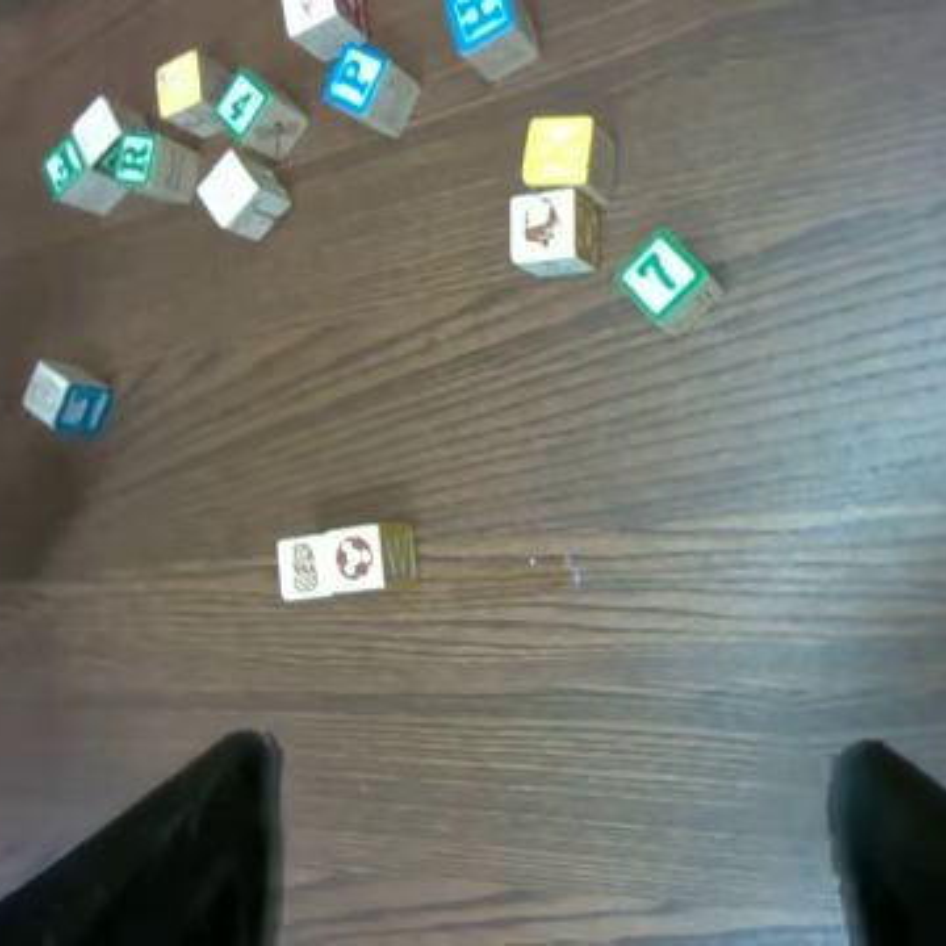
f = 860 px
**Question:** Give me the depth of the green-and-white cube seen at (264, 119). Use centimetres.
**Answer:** 43.8

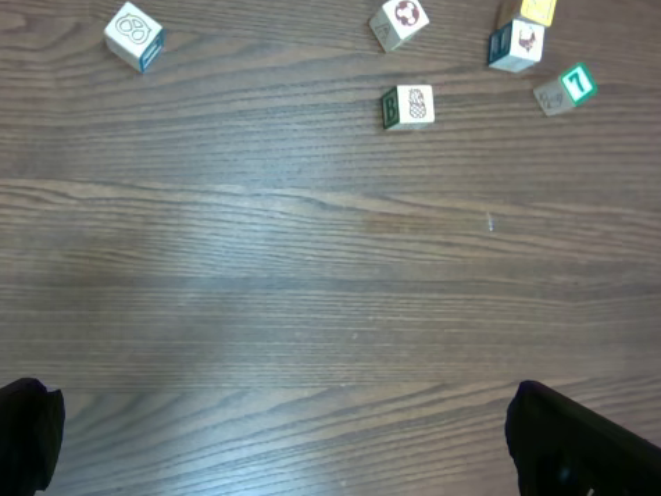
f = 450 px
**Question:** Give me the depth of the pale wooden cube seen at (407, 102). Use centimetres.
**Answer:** 35.8

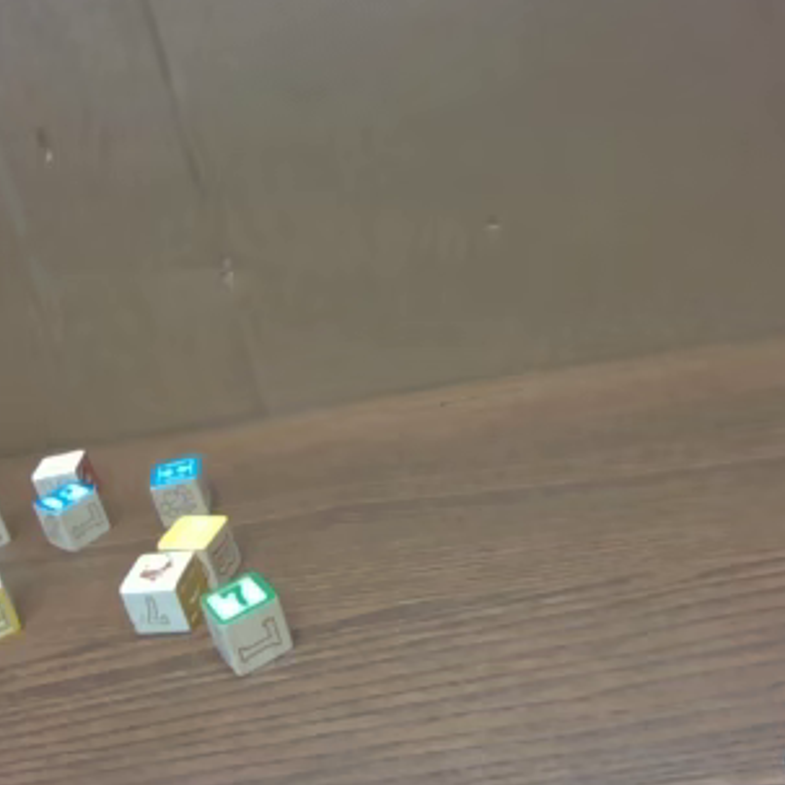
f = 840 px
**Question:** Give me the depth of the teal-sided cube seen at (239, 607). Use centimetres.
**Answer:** 38.3

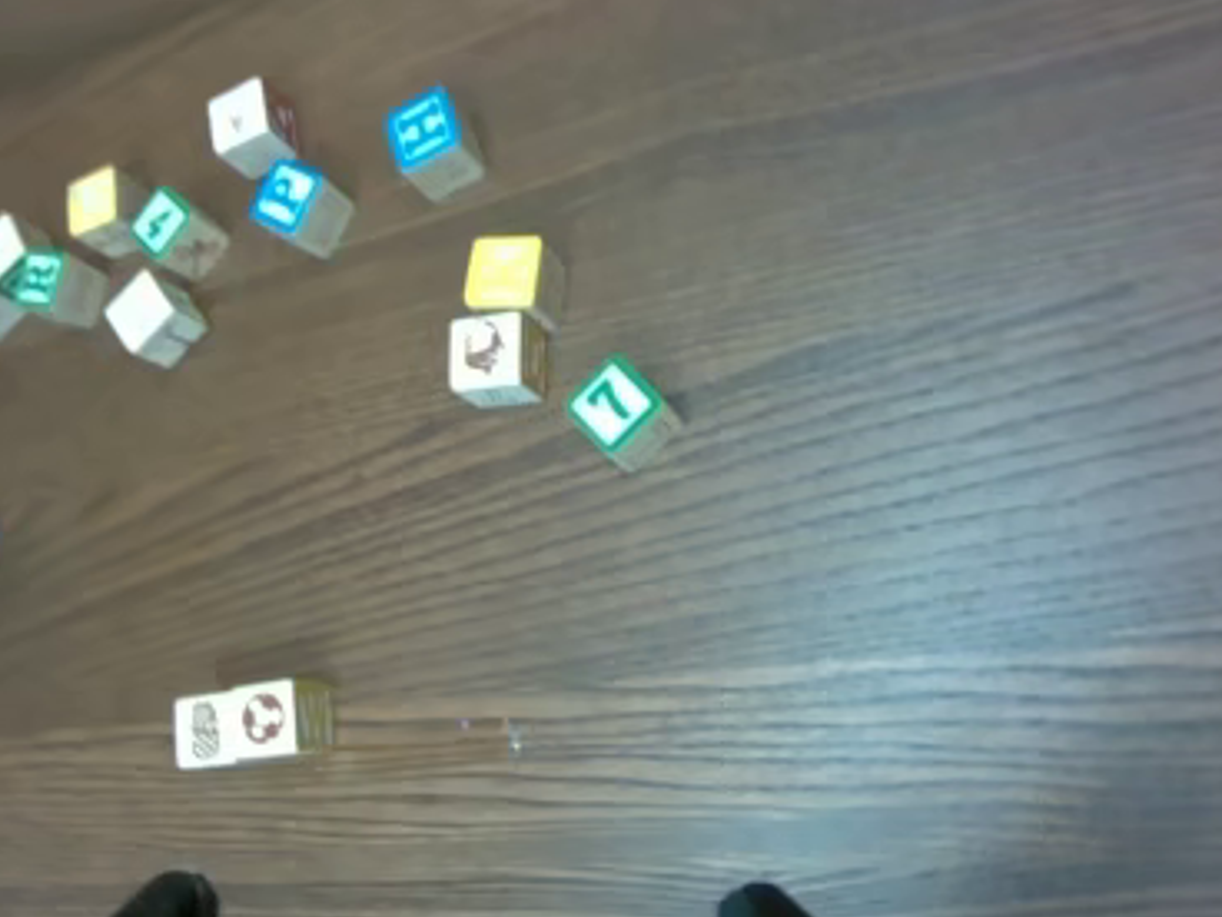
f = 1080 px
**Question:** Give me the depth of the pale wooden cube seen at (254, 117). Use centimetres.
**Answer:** 50.1

